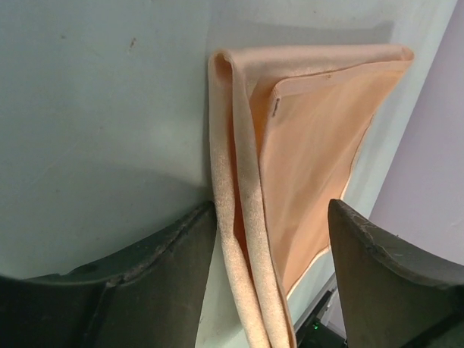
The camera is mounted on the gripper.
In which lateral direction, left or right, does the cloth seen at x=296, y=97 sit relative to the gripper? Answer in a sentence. For the cloth, it's right.
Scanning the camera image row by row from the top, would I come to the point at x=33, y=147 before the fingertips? Yes.
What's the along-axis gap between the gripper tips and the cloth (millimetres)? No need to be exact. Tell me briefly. 50 mm ahead.
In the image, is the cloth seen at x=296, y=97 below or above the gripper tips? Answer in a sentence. The cloth seen at x=296, y=97 appears above the gripper tips in the image.
